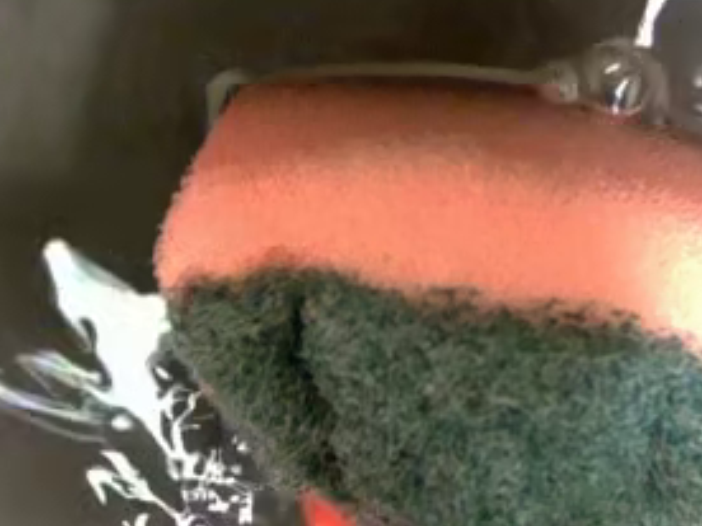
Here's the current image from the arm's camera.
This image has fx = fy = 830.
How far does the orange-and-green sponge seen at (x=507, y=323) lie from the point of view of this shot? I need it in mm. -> 71 millimetres
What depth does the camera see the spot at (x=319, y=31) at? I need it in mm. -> 76 millimetres
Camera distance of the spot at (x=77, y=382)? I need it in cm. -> 9.6 centimetres
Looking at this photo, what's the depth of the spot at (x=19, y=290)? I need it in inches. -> 3.6 inches
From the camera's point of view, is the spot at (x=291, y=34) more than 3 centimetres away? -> yes
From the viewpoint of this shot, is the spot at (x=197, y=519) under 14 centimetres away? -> yes
